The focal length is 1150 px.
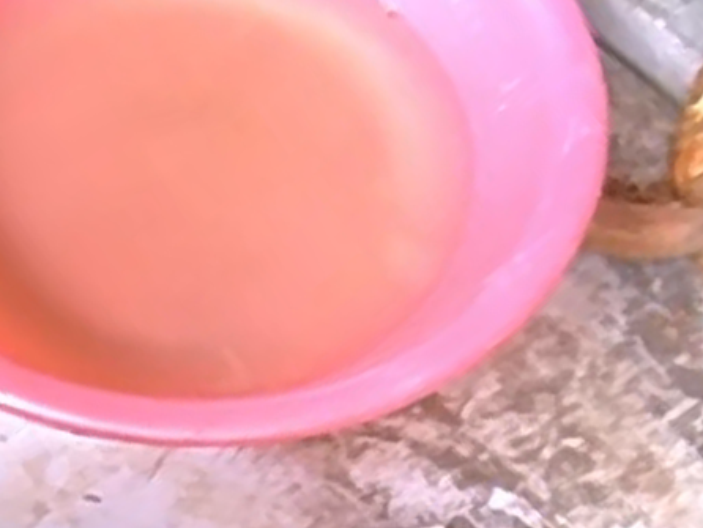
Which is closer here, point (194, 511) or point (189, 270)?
point (194, 511)

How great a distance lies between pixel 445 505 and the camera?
1.937 feet

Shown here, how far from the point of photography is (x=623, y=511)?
604 millimetres

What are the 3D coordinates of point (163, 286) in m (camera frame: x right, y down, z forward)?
(-0.103, 0.012, 0.622)

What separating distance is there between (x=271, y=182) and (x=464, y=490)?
0.673 ft

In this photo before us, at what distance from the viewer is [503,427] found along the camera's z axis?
24.37 inches

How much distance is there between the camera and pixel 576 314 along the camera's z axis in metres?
0.667

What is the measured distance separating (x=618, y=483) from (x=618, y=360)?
2.91 inches

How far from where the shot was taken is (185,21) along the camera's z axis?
2.321 ft

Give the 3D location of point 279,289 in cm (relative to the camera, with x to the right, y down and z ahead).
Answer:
(-3.9, 1.4, 62.5)

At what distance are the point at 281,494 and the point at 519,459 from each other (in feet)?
0.419

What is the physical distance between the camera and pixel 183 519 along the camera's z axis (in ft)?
1.827

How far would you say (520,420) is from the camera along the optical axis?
624mm

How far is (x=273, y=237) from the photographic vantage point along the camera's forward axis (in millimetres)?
645

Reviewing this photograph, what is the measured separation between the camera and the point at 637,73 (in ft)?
2.652

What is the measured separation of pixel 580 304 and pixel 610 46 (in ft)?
0.751

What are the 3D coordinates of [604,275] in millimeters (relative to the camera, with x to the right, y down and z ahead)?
(144, 7, 686)

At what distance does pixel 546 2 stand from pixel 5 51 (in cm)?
30.7

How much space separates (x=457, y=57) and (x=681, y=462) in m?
0.254
